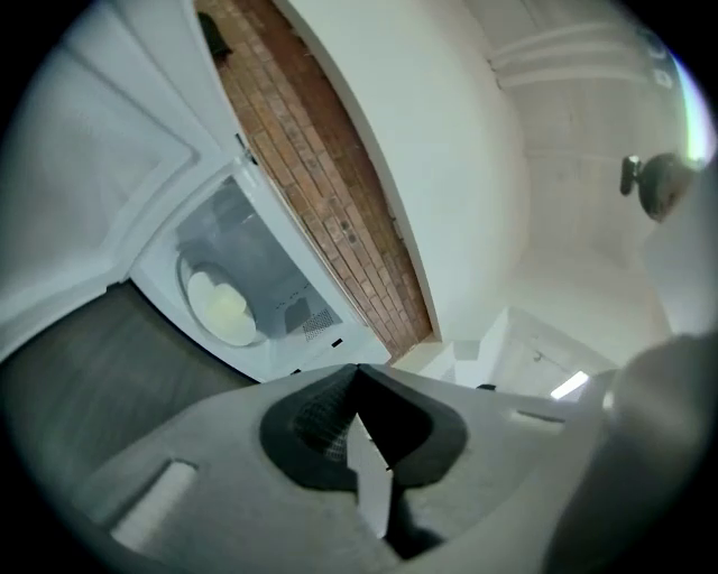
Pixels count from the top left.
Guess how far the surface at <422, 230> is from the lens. The surface at <422, 230> sits about 75.1 cm away.
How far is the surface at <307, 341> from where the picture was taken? Estimated at 30.2 cm.
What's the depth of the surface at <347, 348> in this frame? The depth is 31.8 cm.
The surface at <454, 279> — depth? Estimated at 100.8 cm.
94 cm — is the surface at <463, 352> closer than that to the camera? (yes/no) No
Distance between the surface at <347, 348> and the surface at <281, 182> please Looks like 63.5 cm.
